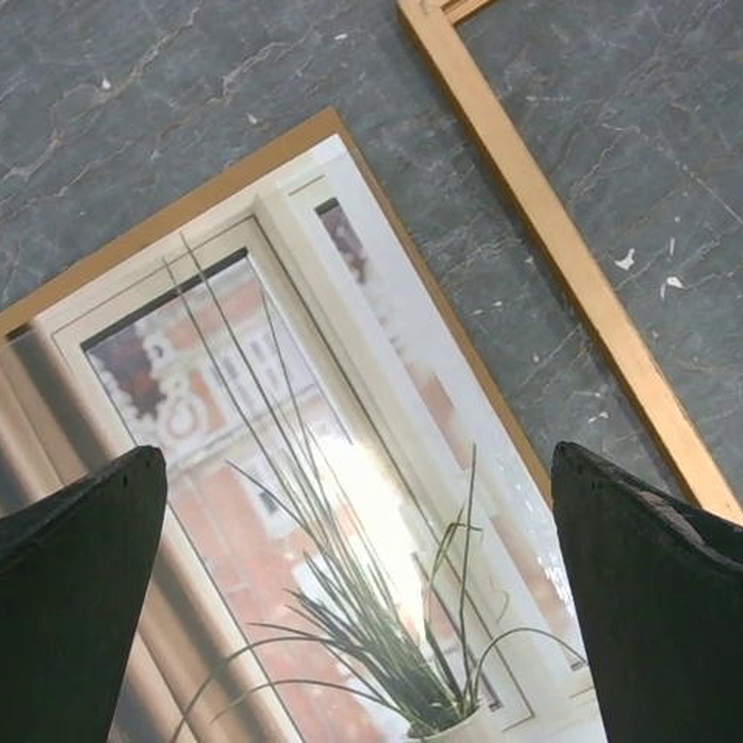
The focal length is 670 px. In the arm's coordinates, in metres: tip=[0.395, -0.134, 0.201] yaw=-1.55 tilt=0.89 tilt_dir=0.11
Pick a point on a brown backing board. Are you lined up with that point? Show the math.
Brown backing board: at (629, 364)
Going straight down, the gripper lands at: (400, 411)
Gap right in the image ≈ 0.109 m
Gap up in the image ≈ 0.022 m
Image right, in the arm's axes = (cos(yaw), sin(yaw)) = (cos(-1.55), sin(-1.55)) = (0.021, -1.000)
Image up, in the arm's axes = (-sin(yaw), cos(yaw)) = (1.000, 0.021)
Move = gap right × image right + gap up × image up = 0.109 × (0.021, -1.000) + 0.022 × (1.000, 0.021) = (0.024, -0.109) m
New position = tip + move = (0.395, -0.134) + (0.024, -0.109) = (0.419, -0.243) m
Length of the move = √(0.024² + (-0.109)²) = 0.112 m
Lined up (within 0.02 m)? 0.112 ≥ 0.02, so no
